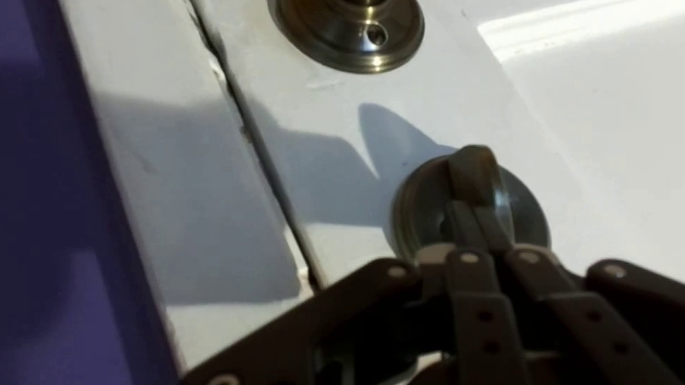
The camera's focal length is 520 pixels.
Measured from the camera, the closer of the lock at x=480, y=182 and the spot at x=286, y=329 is the spot at x=286, y=329.
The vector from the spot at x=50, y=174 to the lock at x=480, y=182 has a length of 14.9 cm.
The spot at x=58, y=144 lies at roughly 18.6 cm from the camera.
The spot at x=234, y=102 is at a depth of 19.9 cm.
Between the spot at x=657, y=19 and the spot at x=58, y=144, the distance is 33.9 cm.
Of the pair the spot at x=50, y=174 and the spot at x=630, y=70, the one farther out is the spot at x=630, y=70.
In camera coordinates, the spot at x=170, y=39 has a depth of 19.4 cm.
